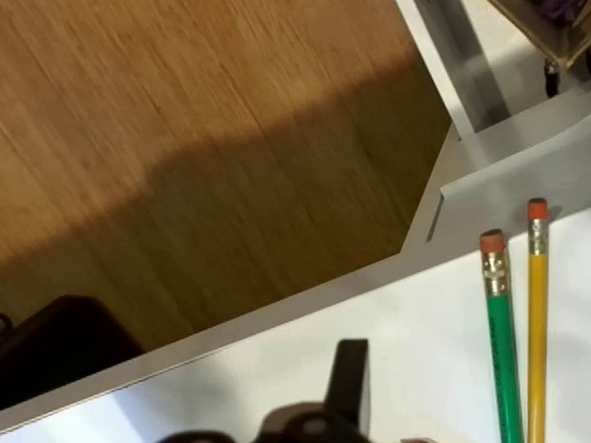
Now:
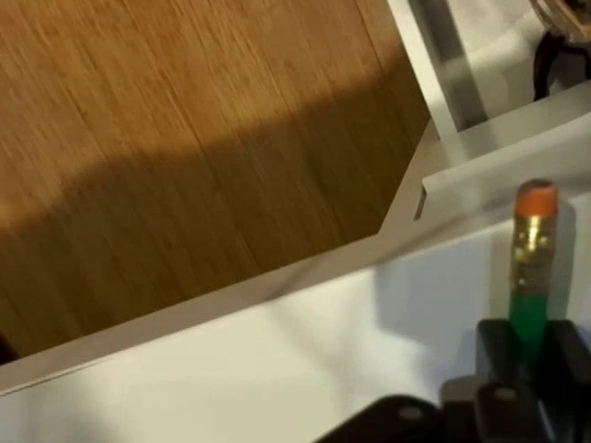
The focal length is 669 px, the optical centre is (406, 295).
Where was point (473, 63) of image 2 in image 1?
[491, 58]
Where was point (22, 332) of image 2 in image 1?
[121, 302]
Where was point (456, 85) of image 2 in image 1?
[476, 79]
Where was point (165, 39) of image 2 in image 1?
[223, 36]
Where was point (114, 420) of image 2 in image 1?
[238, 383]
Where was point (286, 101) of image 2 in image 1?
[334, 83]
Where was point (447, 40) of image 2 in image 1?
[466, 40]
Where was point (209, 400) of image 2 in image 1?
[297, 368]
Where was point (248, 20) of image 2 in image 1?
[294, 12]
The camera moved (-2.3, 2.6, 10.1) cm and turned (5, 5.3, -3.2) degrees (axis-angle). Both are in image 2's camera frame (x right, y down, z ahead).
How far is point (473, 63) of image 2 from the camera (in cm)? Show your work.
In image 1: (491, 58)
Lens distortion: small
Corrected for the turn = (491, 58) rotated by (-5, -5.3, 3.2) degrees = (438, 127)
Disparity in y = 127 − 63 = 64 px
Pixels from centre = 127 − 295 = -168 px
Depth = (focal length × move down − pixels from centre × move ahead) / disparity = (669 × 2.6 − (-168) × 10.1) / 64 = (1739.4 − (-1696.8)) / 64 = 3436.2 / 64 = 53.7 cm
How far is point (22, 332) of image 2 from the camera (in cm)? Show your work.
In image 1: (121, 302)
Lens distortion: small
Corrected for the turn = (121, 302) rotated by (-5, -5.3, 3.2) degrees = (42, 344)
Disparity in x = 42 − 22 = 20 px
Pixels from centre = 42 − 406 = -364 px
Depth = (focal length × move right − pixels from centre × move ahead) / disparity = (669 × (-2.3) − (-364) × 10.1) / 20 = (-1538.7 − (-3676.4)) / 20 = 2137.7 / 20 = 106.9 cm
